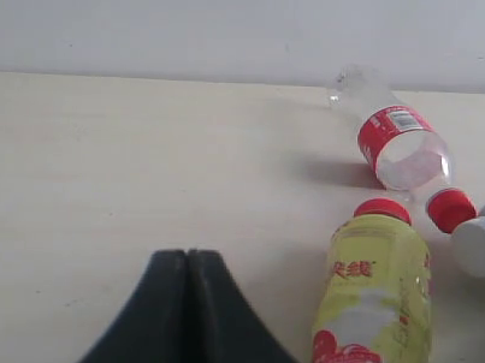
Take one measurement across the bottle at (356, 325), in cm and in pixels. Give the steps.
True span ≈ 6.2 cm
Edge pixels: (315, 326), (430, 324)
Apparent span = √((430 - 315)² + (326 - 324)²) = 115 px
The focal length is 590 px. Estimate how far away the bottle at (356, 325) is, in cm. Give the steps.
Distance = focal length × true span / apparent span = 590 × 6.2 / 115 = 31.8 cm
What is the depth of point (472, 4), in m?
0.70
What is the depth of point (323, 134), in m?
0.61
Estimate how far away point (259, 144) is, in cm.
58.1
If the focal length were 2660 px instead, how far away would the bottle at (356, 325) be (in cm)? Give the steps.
Distance = focal length × true span / apparent span = 2660 × 6.2 / 115 = 143.4 cm
